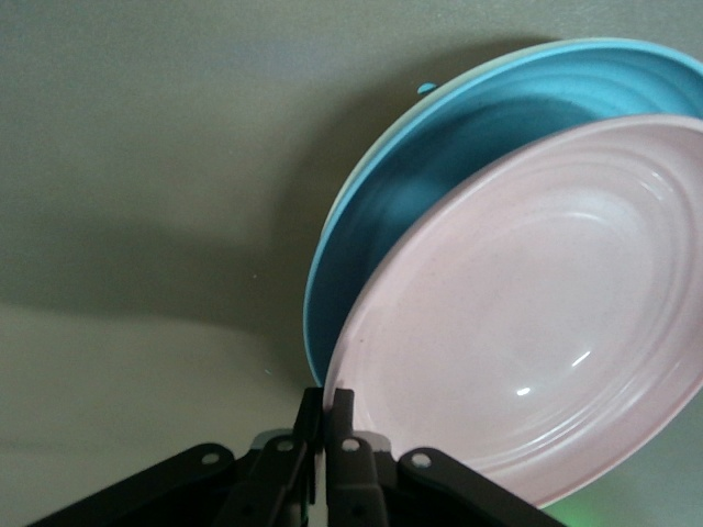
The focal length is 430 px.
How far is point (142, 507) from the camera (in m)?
0.09
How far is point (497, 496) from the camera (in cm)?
9.7
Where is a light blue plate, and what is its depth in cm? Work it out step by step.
Location: (535, 92)
Endpoints: (307, 286), (653, 44)
Span in pixels = √((653 - 307)² + (286 - 44)²) = 422 px
Actual span ≈ 15.4 cm
Distance from the camera = focal length · actual span / span in pixels = 430 · 15.4 / 422 = 15.7 cm
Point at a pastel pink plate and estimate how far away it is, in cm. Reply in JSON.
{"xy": [521, 339], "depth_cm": 18.7}
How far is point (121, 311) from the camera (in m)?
0.20
